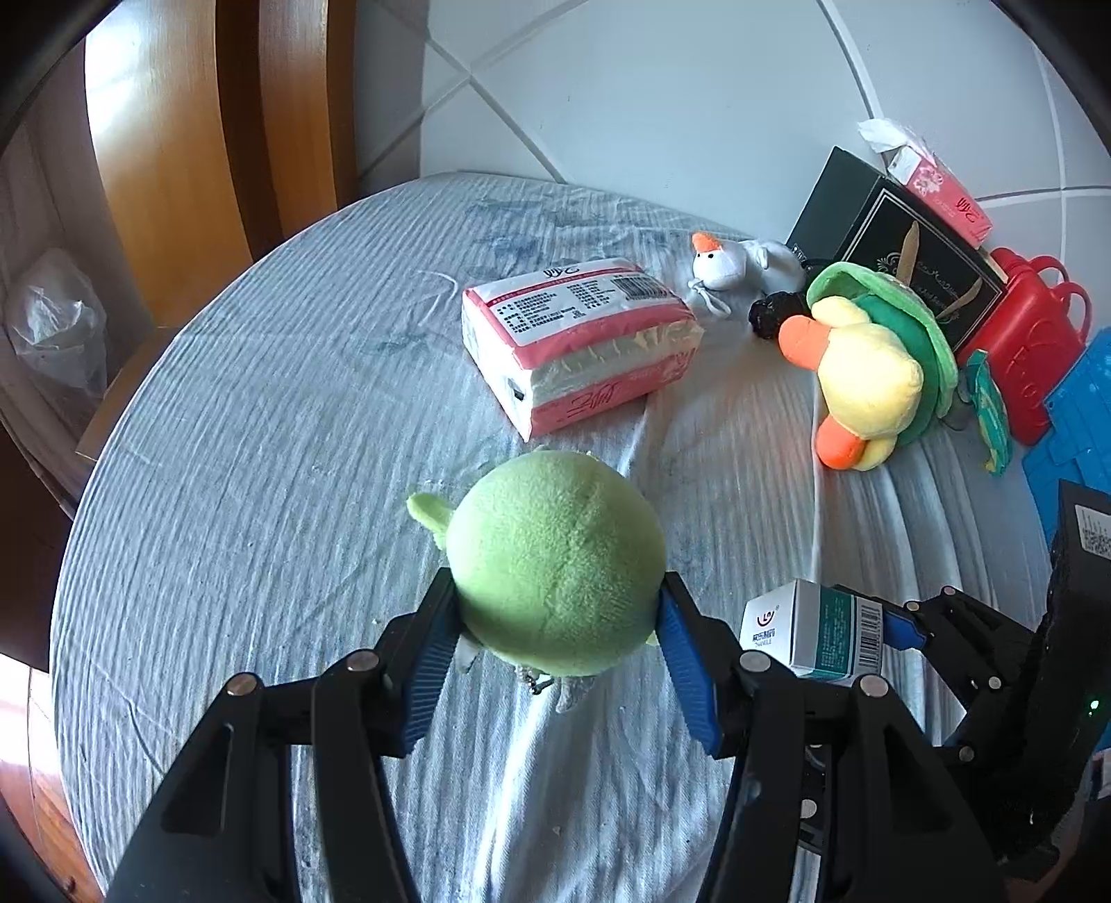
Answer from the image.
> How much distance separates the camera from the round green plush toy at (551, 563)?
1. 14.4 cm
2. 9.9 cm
2
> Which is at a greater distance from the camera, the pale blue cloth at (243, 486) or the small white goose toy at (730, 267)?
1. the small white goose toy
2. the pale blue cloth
1
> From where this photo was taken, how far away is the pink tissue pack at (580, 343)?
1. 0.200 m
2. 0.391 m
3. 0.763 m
1
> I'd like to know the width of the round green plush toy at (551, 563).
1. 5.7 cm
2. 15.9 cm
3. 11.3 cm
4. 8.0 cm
1
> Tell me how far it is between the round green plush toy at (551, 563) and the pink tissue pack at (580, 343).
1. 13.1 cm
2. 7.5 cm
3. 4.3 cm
1
